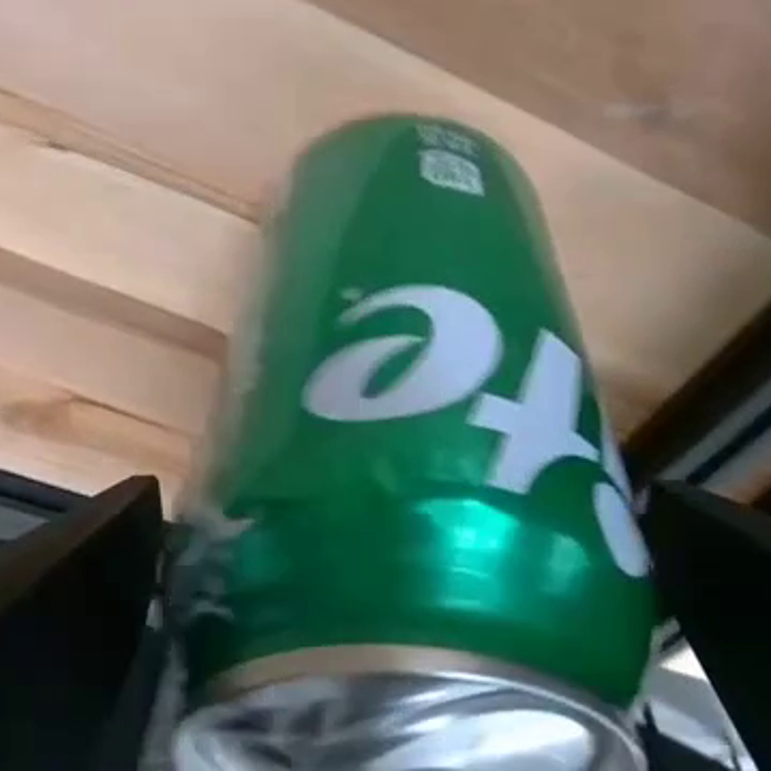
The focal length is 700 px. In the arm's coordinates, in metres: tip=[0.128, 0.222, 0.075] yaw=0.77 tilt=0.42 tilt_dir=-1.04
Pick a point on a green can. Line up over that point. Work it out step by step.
Green can: at (440, 431)
Where the gripper would land: (436, 223)
Offset right in the image ≈ 0.000 m
Offset up in the image ≈ 0.027 m (as if seen from straight overhead; perspective puts the point's pixel below the landing spot)
Image right, in the arm's axes = (cos(yaw), sin(yaw)) = (cos(0.77), sin(0.77)) = (0.718, 0.696)
Image up, in the arm's axes = (-sin(yaw), cos(yaw)) = (-0.696, 0.718)
Move = offset right * image right + offset up * image up = 0.000 * (0.718, 0.696) + 0.027 * (-0.696, 0.718) = (-0.019, 0.019) m
Goal = tip + move = (0.128, 0.222) + (-0.019, 0.019) = (0.109, 0.241) m
Length of the move = sqrt((-0.019)^2 + 0.019^2) = 0.027 m
Lined up before moving (within 0.02 m)? 0.027 >= 0.02, so no
